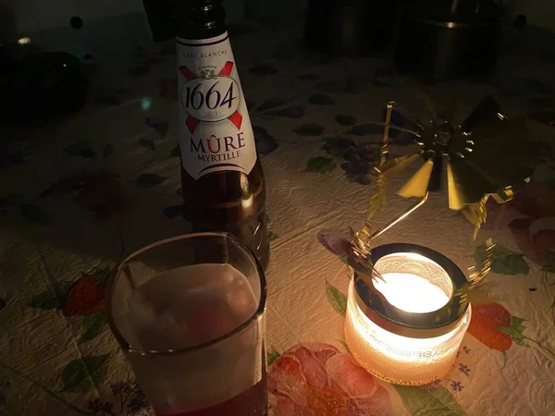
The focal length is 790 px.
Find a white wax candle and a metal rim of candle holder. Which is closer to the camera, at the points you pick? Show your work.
White wax candle: at (411, 292), depth ≈ 47.0 cm
Metal rim of candle holder: at (413, 319), depth ≈ 42.6 cm
Depths: 42.6 < 47.0
Closer to the camera: metal rim of candle holder
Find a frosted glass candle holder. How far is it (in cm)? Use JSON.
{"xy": [408, 314], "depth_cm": 42.8}
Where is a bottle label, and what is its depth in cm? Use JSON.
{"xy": [212, 108], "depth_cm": 47.5}
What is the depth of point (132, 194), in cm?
61.6
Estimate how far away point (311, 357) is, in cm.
47.1
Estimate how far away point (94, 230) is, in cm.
57.6
